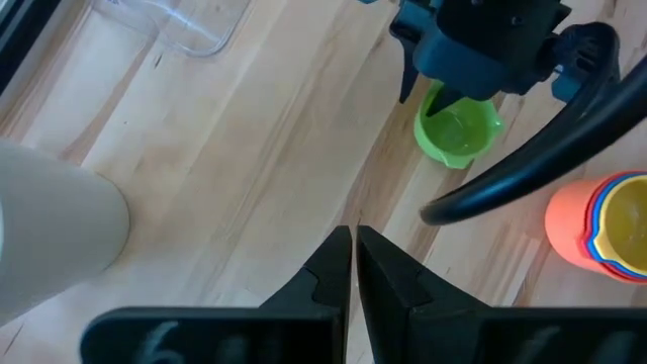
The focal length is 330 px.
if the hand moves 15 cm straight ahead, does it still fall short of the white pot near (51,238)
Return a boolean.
false
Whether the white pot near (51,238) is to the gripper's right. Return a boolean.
false
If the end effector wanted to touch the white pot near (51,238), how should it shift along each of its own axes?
left 16.7 cm, down 3.6 cm, forward 6.6 cm
